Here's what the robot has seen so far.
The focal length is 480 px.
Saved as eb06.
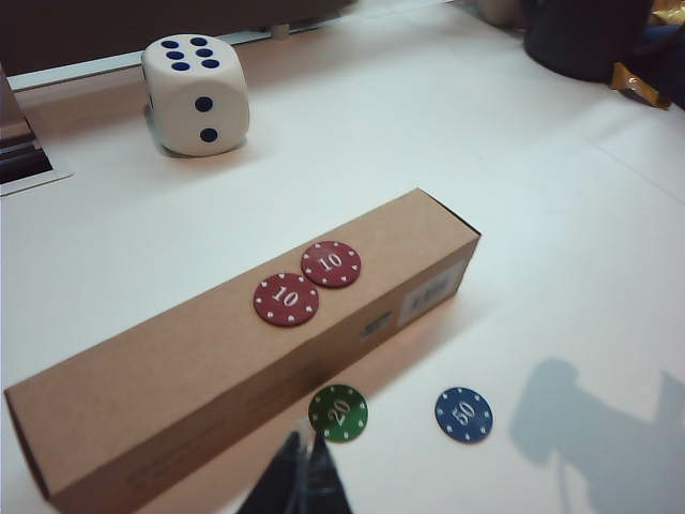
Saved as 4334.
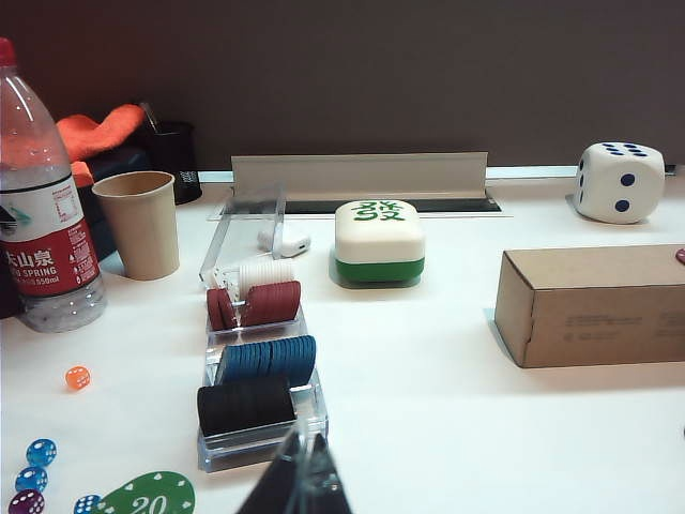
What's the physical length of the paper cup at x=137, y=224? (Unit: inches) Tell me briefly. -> Lengthwise, the paper cup at x=137, y=224 comes in at around 4.3 inches.
